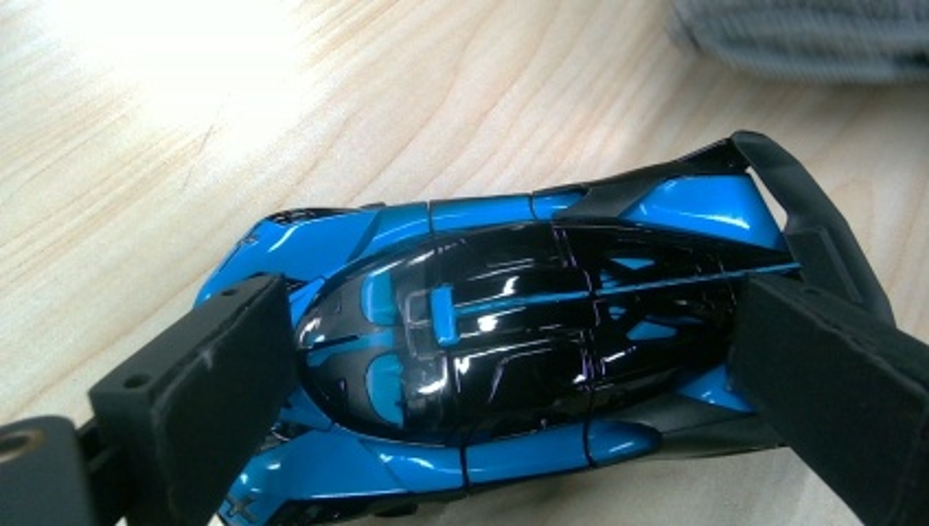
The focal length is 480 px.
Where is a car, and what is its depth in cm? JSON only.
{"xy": [513, 321], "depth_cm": 9.1}
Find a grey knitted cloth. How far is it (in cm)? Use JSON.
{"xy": [824, 40], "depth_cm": 13.1}
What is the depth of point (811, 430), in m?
0.068
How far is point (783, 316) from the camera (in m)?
0.073
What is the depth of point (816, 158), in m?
0.150
